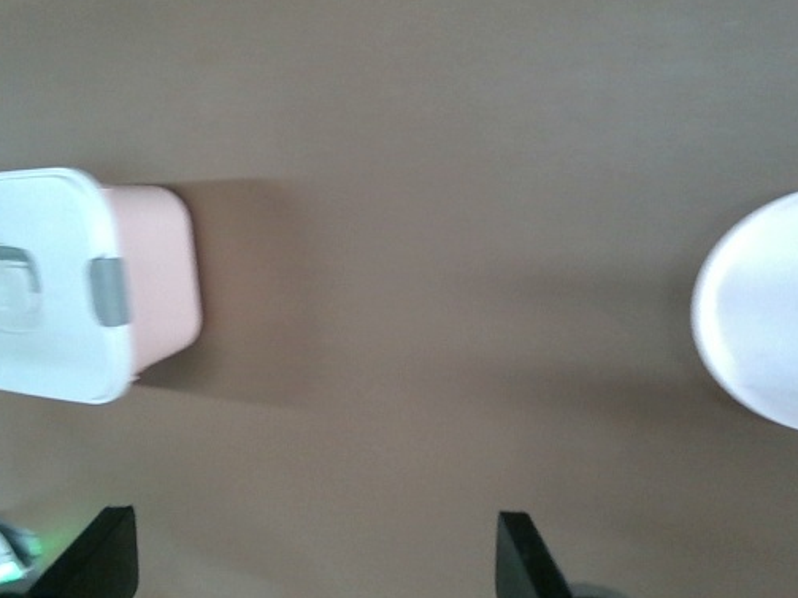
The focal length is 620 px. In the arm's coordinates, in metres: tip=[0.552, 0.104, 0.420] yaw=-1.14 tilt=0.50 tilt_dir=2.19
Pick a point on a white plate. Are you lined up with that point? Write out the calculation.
White plate: at (779, 295)
Spot straight below the gripper: (574, 281)
Error right in the picture ≈ 0.150 m
Error up in the picture ≈ -0.001 m
Picture right, in the arm's axes = (cos(yaw), sin(yaw)) = (cos(-1.14), sin(-1.14)) = (0.418, -0.909)
Picture up, in the arm's axes = (-sin(yaw), cos(yaw)) = (0.909, 0.418)
Move = error right * picture right + error up * picture up = 0.150 * (0.418, -0.909) + (-0.001) * (0.909, 0.418) = (0.062, -0.137) m
Goal = tip + move = (0.552, 0.104) + (0.062, -0.137) = (0.614, -0.033) m
Distance to move = sqrt(0.062^2 + (-0.137)^2) = 0.150 m
Lined up (within 0.02 m)? 0.150 >= 0.02, so no
